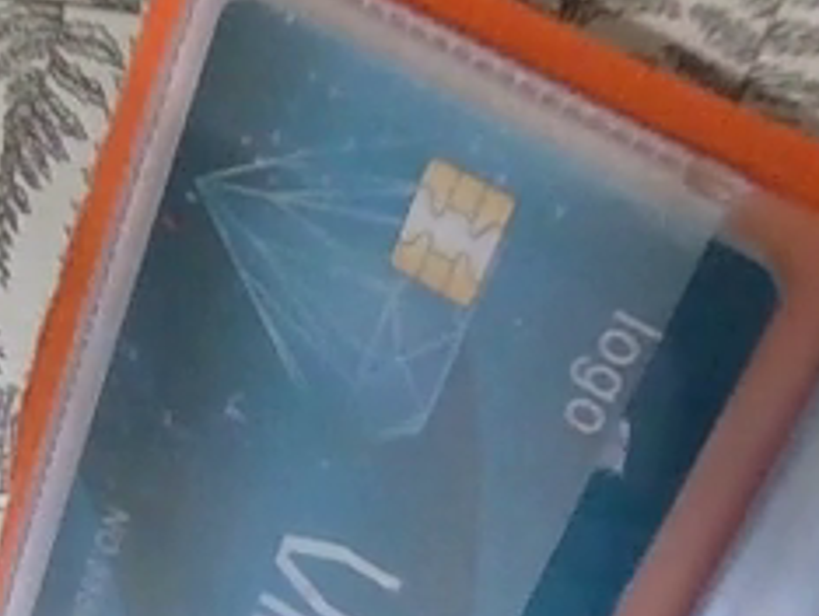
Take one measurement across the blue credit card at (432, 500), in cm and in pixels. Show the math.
True span ~ 5.4 cm
Endpoints: (112, 356), (622, 586)
Apparent span = sqrt((622 - 112)**2 + (586 - 356)**2) = 559 px
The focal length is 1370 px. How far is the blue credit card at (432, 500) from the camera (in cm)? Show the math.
Depth = focal length * true span / apparent span = 1370 * 5.4 / 559 = 13.2 cm
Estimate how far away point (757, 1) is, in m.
0.117
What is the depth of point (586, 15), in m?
0.125
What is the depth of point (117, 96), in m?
0.148
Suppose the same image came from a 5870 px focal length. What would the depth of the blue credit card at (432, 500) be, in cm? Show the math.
Depth = focal length * true span / apparent span = 5870 * 5.4 / 559 = 56.7 cm
